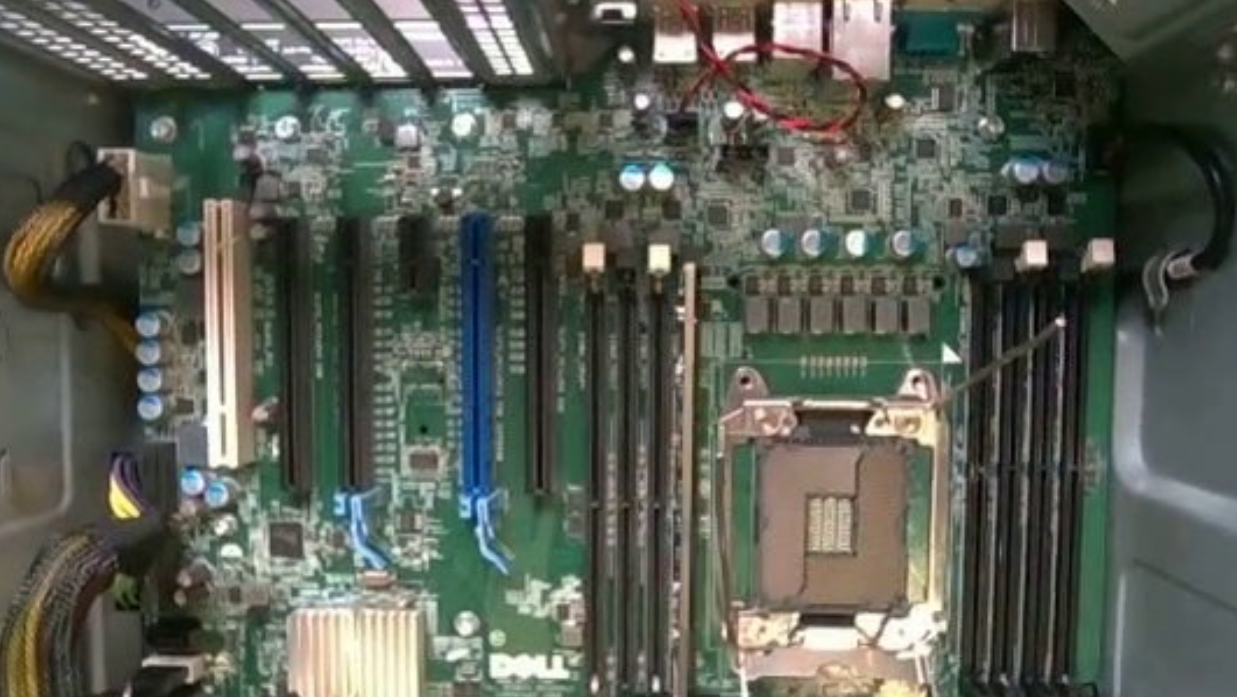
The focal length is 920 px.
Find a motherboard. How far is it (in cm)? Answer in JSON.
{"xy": [574, 397], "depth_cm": 30.6}
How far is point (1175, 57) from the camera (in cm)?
25.7
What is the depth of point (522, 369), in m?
0.305
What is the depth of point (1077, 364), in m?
0.295
